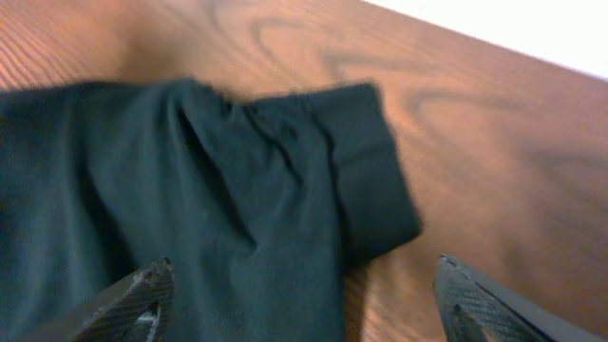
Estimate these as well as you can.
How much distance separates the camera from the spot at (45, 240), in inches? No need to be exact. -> 10 in or so.
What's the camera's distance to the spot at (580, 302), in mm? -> Looks like 182 mm.
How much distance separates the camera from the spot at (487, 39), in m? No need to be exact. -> It's 0.29 m away.
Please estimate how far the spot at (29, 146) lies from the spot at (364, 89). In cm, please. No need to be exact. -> About 31 cm.
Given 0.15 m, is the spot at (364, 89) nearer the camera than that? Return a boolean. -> False
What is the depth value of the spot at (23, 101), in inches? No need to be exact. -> Around 12 in.
